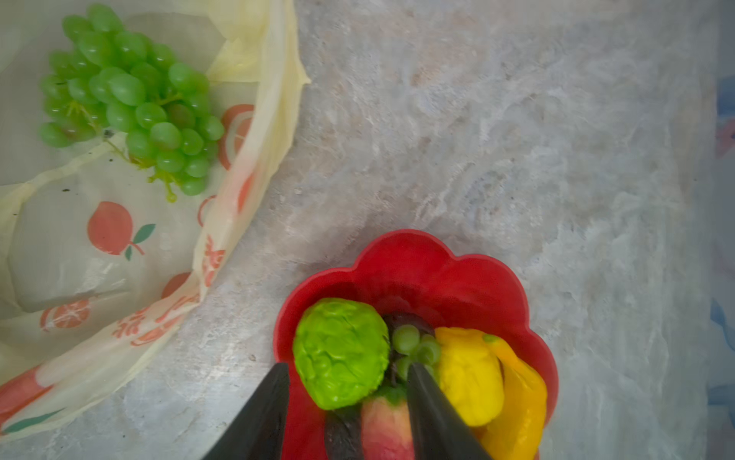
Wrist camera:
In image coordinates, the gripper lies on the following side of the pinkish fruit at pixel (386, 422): left.
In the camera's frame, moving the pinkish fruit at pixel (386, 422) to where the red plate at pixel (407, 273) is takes 2.8 cm right, 8.6 cm up and 6.3 cm forward.
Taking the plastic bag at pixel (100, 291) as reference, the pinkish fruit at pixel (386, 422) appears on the right side in the photo.
